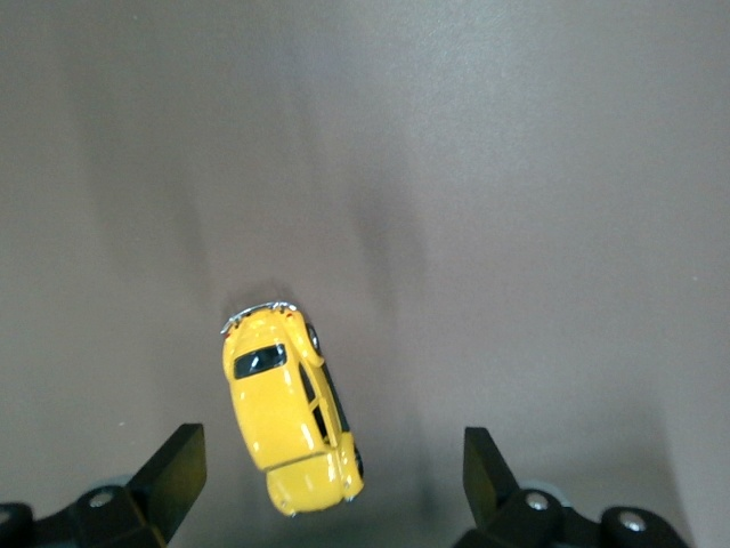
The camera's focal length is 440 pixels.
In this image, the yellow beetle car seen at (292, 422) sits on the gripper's left.
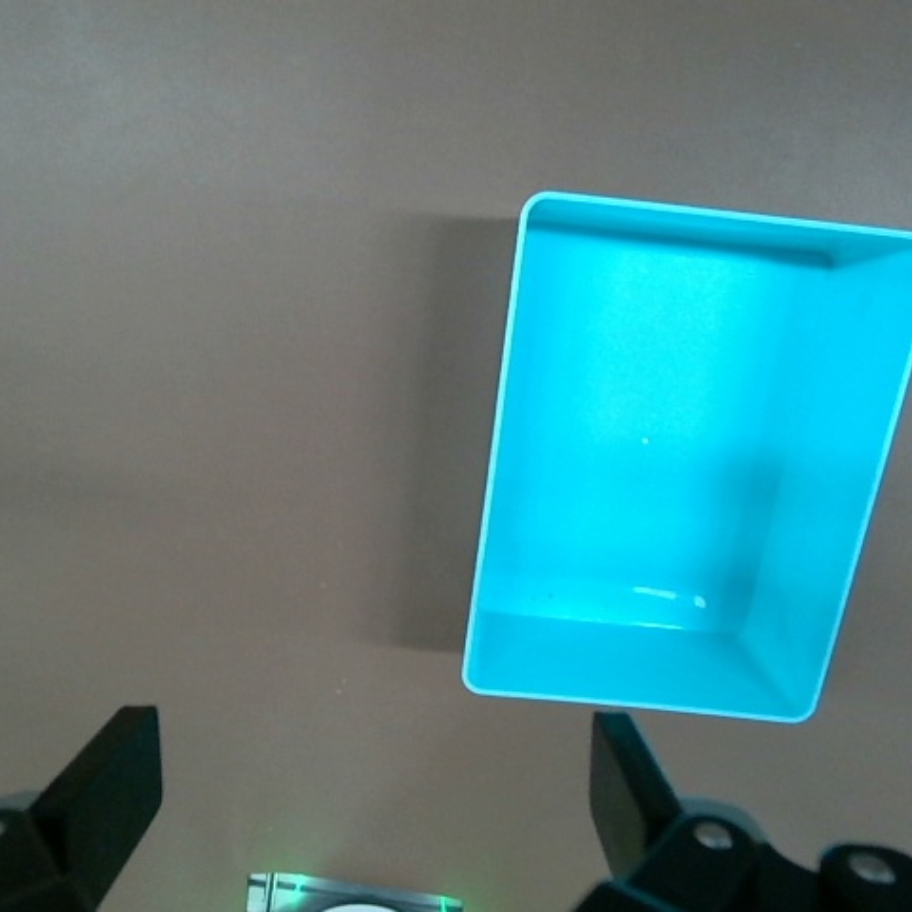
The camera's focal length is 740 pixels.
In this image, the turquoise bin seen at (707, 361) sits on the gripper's right.
